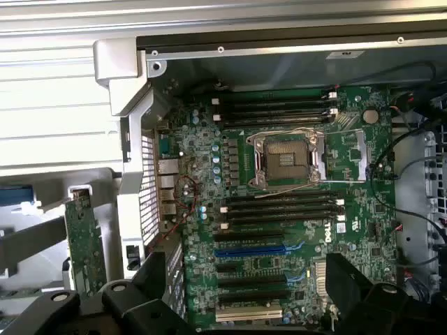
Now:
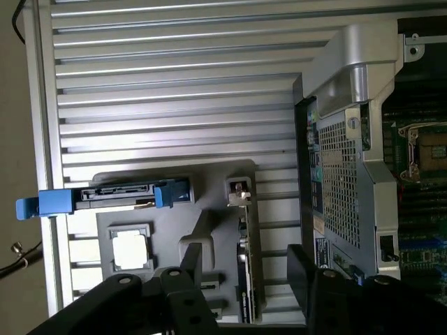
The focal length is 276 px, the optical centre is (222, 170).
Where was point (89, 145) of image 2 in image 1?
out of view
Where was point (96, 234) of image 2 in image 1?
out of view
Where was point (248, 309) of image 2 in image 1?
hidden
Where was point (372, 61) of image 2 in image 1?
[115, 76]
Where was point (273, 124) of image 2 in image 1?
hidden
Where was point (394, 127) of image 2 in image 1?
[242, 135]
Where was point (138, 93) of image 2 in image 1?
[0, 101]
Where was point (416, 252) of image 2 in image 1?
[266, 258]
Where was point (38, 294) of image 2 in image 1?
out of view
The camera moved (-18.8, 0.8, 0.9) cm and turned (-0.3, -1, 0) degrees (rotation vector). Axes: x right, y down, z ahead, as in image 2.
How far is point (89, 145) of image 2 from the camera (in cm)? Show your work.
In image 1: out of view, so can't triangulate
Estimated depth ≈ 37.8 cm
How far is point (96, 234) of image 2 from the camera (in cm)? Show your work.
In image 1: out of view, so can't triangulate
Estimated depth ≈ 37.9 cm
